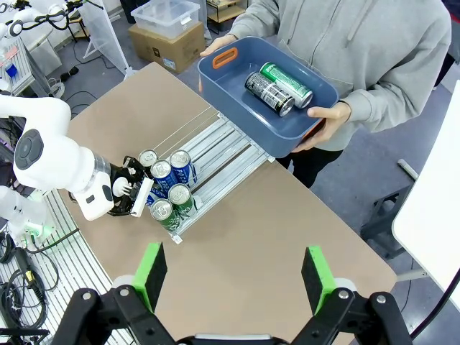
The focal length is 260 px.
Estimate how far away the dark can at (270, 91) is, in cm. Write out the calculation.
True size: about 4.9 cm
Opposite edges: (263, 101), (276, 84)
Size in the image = sqrt((276 - 263)^2 + (101 - 84)^2) = 21 px
Depth = focal length * true size / size in the image = 260 * 4.9 / 21 = 60.7 cm
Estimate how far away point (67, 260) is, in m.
0.782
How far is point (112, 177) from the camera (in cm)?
46.3
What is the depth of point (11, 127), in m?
1.661
